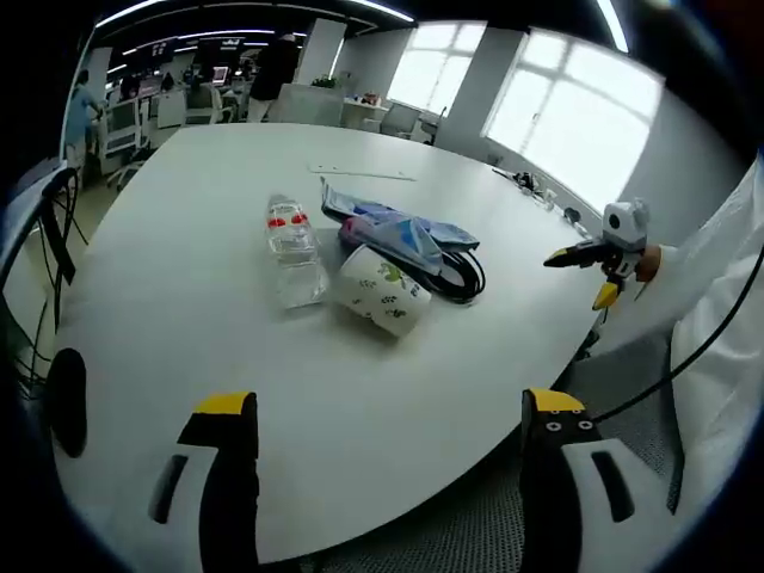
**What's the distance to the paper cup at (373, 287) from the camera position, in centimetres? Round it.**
22

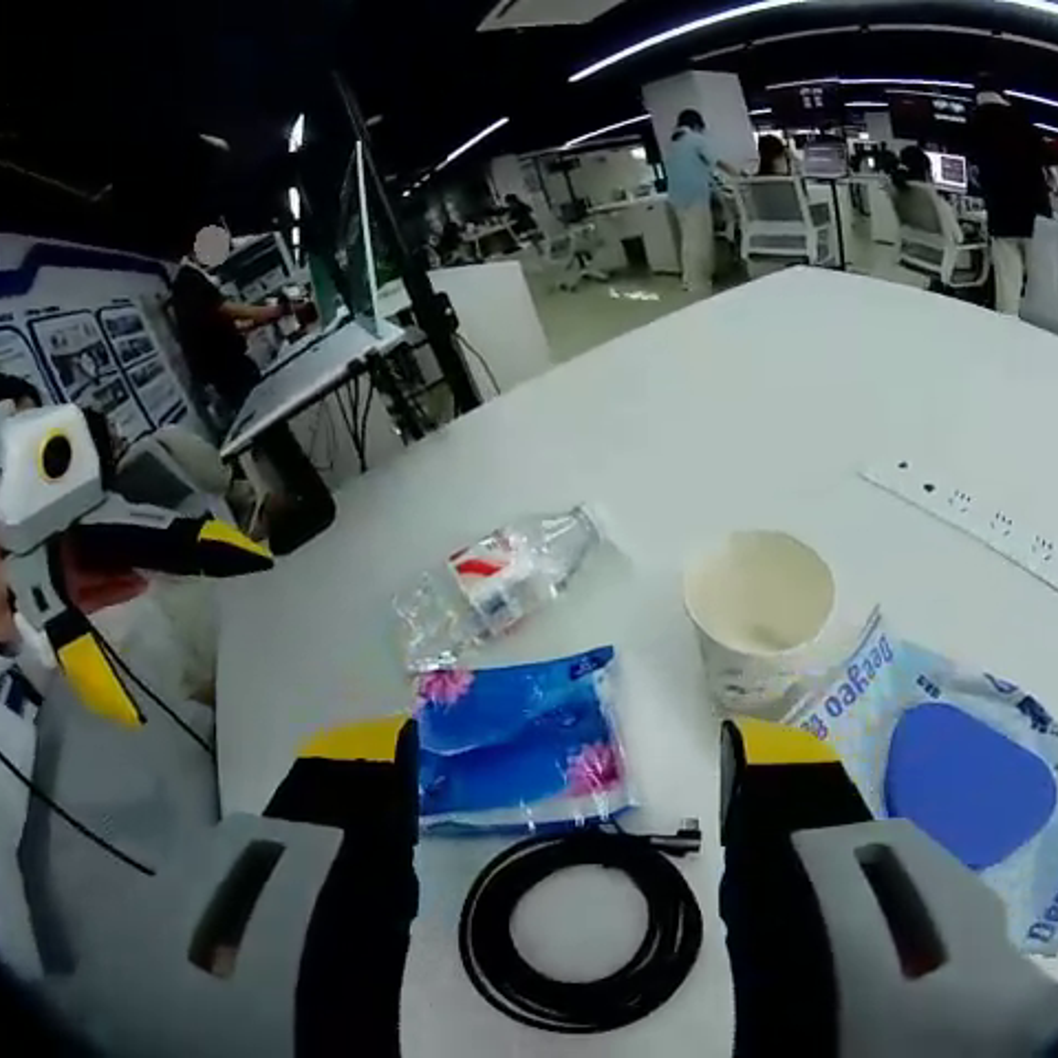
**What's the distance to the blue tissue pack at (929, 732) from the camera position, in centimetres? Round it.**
16

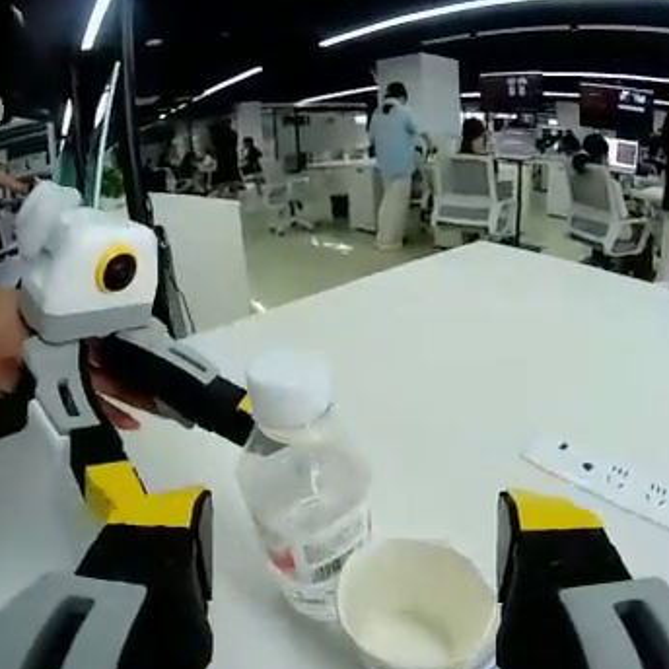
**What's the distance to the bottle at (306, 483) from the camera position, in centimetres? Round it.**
15

